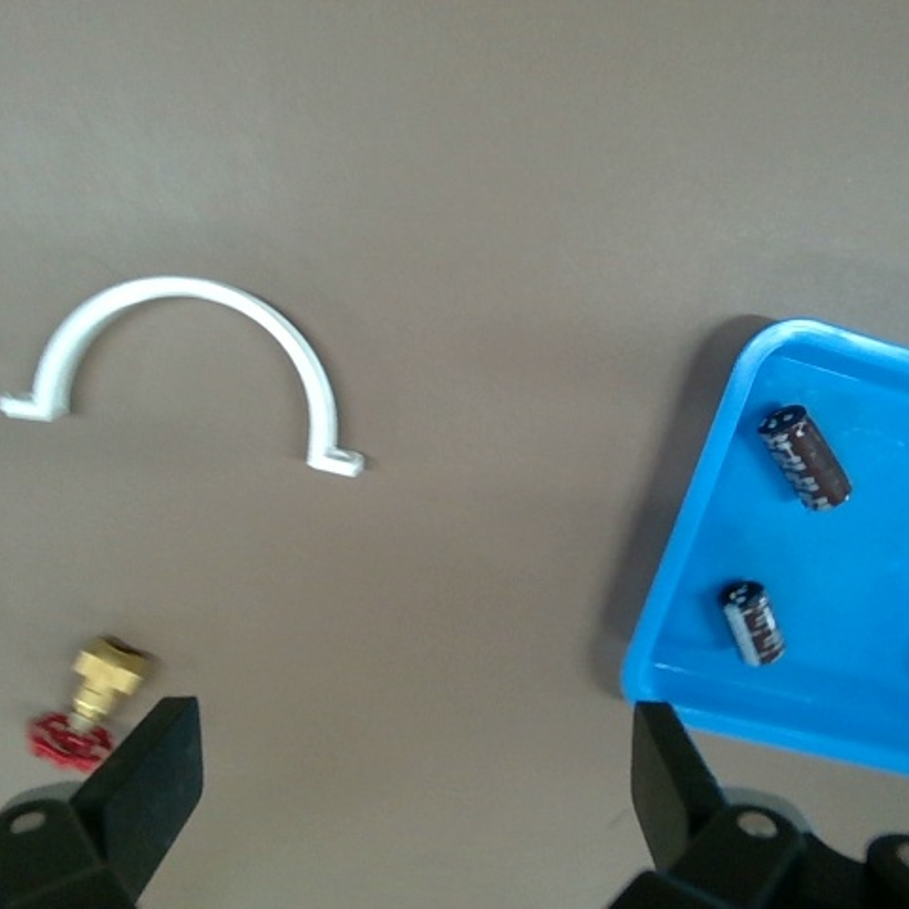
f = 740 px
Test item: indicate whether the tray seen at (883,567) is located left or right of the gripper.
Right
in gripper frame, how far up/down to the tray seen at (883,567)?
35 mm down
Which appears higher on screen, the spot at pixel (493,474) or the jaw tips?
The spot at pixel (493,474)
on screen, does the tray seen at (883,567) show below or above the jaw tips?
Above
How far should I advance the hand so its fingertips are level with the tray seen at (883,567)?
316 mm
